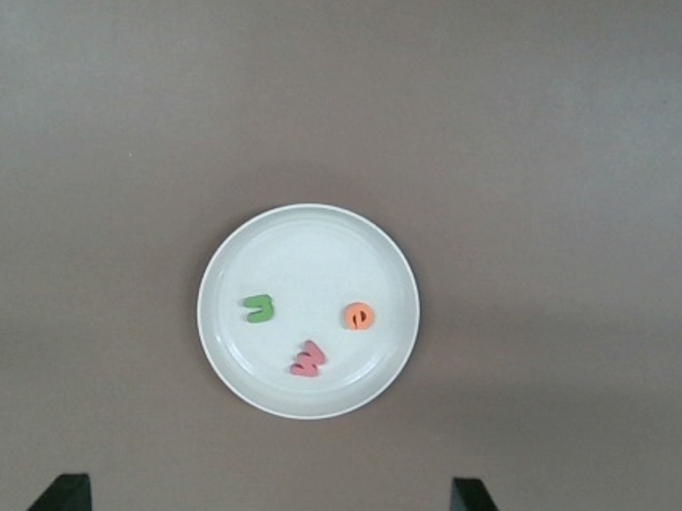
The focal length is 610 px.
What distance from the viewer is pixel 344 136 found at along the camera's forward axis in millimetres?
545

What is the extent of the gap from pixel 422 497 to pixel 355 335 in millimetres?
184

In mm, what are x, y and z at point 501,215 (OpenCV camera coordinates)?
(146, -37, 566)

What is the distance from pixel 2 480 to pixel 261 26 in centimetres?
49.6

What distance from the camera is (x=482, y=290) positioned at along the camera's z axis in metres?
0.576

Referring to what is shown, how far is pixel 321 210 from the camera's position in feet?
1.756

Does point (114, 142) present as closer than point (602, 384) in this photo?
Yes

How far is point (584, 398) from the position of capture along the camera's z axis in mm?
599

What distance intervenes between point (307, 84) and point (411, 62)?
0.093 m

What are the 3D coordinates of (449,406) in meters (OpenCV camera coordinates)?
(0.104, 0.146, 0.592)

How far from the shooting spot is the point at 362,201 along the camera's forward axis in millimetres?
555

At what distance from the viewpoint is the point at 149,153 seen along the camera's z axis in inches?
21.09

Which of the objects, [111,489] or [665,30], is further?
[111,489]

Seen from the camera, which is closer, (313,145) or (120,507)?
(313,145)

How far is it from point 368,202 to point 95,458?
1.182ft

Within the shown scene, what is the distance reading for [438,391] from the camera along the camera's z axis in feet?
1.933

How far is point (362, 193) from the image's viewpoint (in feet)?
1.817

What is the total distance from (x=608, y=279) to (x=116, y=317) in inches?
18.19

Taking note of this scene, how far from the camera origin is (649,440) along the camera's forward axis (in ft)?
2.005

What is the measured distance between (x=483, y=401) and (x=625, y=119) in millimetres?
291

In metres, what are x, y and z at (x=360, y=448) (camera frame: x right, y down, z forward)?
(0.019, 0.189, 0.594)
